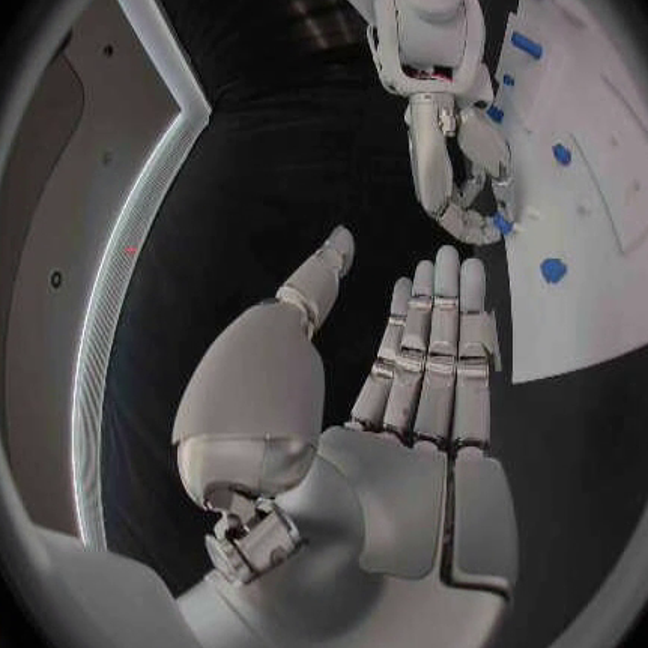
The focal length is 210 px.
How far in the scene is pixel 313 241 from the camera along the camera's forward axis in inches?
31.56

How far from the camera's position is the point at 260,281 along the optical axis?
795mm

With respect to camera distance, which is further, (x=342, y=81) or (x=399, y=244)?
(x=342, y=81)

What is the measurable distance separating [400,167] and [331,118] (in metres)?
0.525

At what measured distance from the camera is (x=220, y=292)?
2.651 feet

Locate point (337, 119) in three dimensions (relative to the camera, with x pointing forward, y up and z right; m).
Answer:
(0.959, 0.953, 0.061)

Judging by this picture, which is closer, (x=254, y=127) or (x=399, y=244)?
(x=399, y=244)

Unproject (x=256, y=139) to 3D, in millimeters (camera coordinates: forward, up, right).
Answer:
(1035, 911, -441)

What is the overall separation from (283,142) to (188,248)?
2.303 feet

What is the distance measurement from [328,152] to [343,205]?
31.2cm

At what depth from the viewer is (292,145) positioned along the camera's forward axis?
963 mm

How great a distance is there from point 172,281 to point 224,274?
1.072 feet

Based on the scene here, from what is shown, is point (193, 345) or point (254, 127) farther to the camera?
point (254, 127)

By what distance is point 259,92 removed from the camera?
114.4cm

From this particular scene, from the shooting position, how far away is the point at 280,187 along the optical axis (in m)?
0.900

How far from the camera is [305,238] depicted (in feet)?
2.661

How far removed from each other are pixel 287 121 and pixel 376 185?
0.737 metres

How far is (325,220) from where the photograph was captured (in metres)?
0.815

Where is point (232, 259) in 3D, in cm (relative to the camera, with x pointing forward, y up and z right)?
(83.9, 22.3, -40.7)

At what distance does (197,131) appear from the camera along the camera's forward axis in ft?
3.672

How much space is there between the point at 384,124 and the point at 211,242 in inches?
41.54
